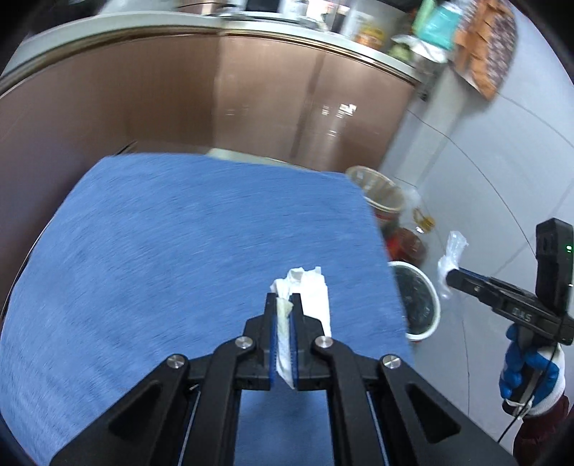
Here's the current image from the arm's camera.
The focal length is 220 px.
Operator: Which is nearer to the camera, would you say: the spot at pixel [174, 217] or the spot at pixel [128, 272]?
Robot: The spot at pixel [128, 272]
Operator: Is the distance from the camera to the crumpled white tissue @ [308, 290] smaller than the distance from the camera to the spot at pixel [183, 331]? Answer yes or no.
Robot: Yes
Operator: In this picture, how far from the camera is the blue cloth-covered table @ [179, 251]?
Robot: 25.7cm
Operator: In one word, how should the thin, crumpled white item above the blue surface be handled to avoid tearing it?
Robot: Gently
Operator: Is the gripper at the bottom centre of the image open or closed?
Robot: Nearly closed
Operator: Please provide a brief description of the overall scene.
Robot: A black gripper reaches over a broad blue surface, with a thin, crumpled white item at its fingertips. On the right, a gloved hand is beside a second black gripper, near a pale tiled wall. Brown cabinets and a cluttered counter stand in the background.
